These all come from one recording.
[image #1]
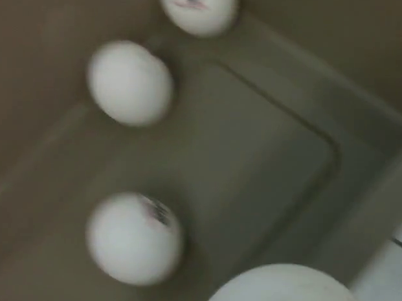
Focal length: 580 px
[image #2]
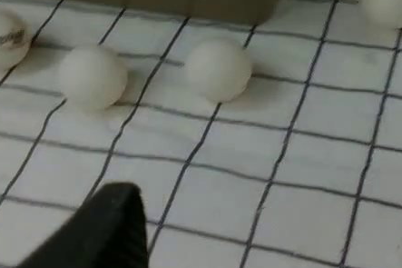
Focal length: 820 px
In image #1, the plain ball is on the left.
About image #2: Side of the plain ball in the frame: left.
